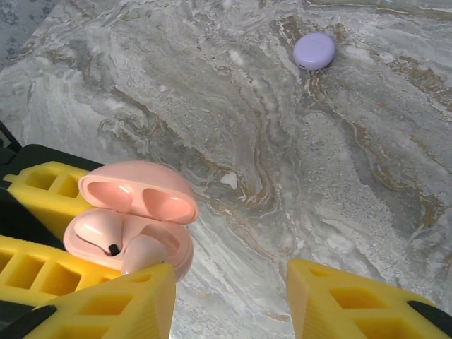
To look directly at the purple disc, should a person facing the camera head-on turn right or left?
Left.
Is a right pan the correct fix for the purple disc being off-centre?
Yes.
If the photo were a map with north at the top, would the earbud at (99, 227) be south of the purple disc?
Yes.
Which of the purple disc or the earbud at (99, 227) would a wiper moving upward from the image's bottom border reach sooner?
The earbud.
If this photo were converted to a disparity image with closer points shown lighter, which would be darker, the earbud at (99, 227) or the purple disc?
The purple disc.
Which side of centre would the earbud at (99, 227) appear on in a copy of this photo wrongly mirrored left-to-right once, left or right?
Right.
